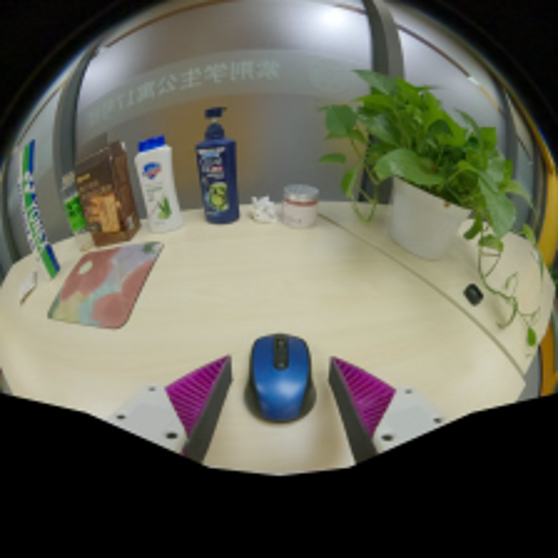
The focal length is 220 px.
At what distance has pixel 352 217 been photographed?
17.97 inches

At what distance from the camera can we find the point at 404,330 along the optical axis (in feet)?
0.781

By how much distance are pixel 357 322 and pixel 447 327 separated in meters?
0.145

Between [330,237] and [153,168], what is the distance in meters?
0.374

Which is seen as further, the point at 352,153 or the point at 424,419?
the point at 352,153

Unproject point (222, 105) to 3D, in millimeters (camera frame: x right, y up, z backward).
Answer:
(-144, 439, -407)

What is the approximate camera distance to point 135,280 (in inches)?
11.71

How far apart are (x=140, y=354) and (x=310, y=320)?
0.683ft

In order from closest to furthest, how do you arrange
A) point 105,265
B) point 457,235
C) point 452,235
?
point 452,235 < point 105,265 < point 457,235

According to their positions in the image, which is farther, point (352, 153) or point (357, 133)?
point (352, 153)

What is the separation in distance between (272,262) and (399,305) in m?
0.199

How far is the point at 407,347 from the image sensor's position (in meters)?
0.219

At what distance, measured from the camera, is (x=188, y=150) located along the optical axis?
48.7cm

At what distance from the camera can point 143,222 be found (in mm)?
458

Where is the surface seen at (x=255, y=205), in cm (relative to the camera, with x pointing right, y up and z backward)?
(-5.3, 16.0, -46.1)

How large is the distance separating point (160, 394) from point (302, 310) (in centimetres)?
19.9

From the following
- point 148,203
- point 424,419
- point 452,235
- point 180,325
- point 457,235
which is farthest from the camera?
point 457,235

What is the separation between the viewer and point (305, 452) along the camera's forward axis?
0.141 meters

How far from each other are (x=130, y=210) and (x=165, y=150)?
0.169 meters

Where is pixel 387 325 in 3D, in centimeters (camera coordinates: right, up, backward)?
(13.5, -5.8, -24.5)

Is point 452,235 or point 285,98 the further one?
point 285,98

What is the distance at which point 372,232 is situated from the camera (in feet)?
1.350

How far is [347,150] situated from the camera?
0.485 meters
